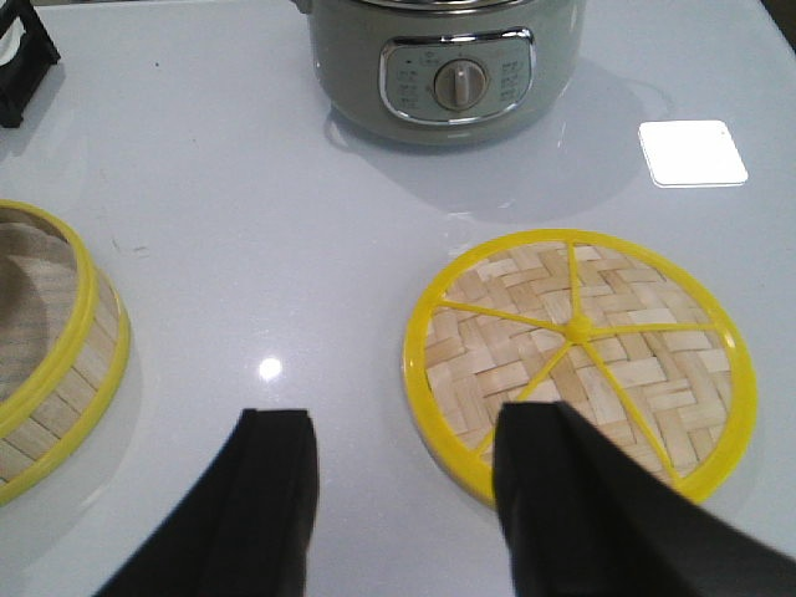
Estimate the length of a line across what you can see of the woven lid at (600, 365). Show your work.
Physical size: about 22.1 cm
Opposite edges: (403, 368), (751, 364)
Size in the image = sqrt((751 - 403)^2 + (368 - 364)^2) = 348 px
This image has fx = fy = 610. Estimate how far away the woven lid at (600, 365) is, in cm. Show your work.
Distance from the camera = focal length * physical size / size in the image = 610 * 22.1 / 348 = 38.7 cm
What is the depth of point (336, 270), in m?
0.48
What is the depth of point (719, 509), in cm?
35.9
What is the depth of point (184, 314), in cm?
46.0
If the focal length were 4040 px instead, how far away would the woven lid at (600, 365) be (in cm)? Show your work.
Distance from the camera = focal length * physical size / size in the image = 4040 * 22.1 / 348 = 256.6 cm
